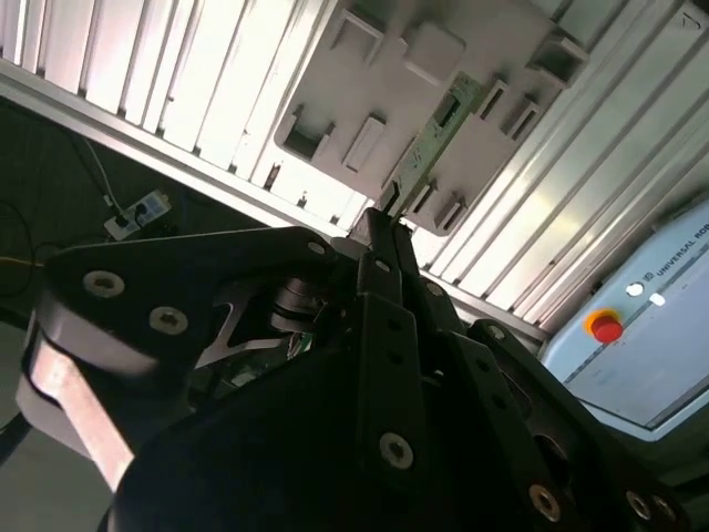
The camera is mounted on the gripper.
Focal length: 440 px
range the point at [370, 36] to the grey holder plate at [387, 78]:
0.040 m
closest between the grey holder plate at [387, 78] and the point at [428, 220]:
the grey holder plate at [387, 78]
the point at [484, 157] z-depth:
0.429 m
depth at the point at [700, 134]:
0.414 m
